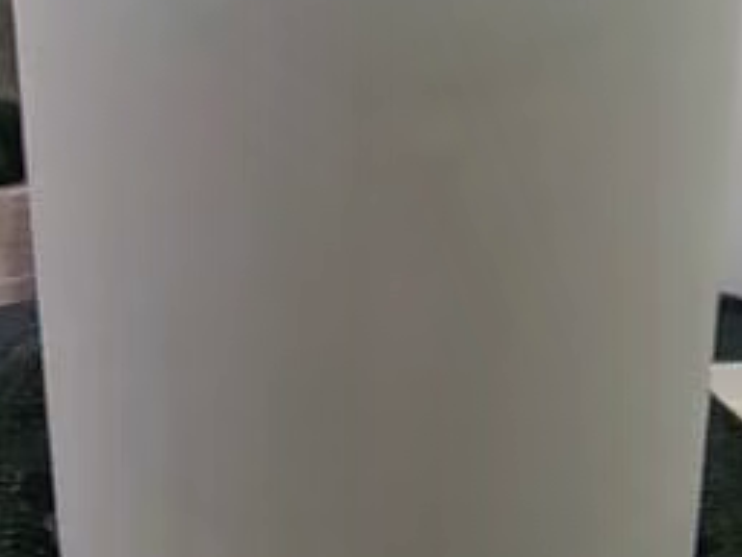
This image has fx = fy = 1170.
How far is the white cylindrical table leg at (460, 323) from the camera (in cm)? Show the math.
Physical span ≈ 3.4 cm
Opposite edges: (44, 323), (711, 323)
Apparent span = 711 − 44 = 667 px
Depth = focal length × physical span ÷ apparent span = 1170 × 3.4 ÷ 667 = 6.0 cm
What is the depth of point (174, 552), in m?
0.06
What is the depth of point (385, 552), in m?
0.05
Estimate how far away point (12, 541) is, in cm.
6.4
